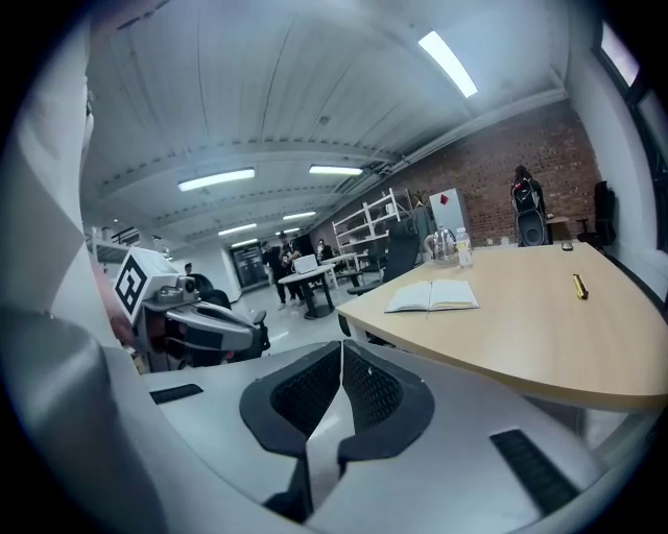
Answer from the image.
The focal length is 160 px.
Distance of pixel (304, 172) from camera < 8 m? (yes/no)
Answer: yes
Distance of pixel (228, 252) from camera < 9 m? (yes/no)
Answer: yes
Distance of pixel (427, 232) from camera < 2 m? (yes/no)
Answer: no
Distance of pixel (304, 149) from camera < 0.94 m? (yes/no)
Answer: no
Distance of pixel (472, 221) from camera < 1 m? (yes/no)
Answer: no
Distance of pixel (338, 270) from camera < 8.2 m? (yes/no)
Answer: yes
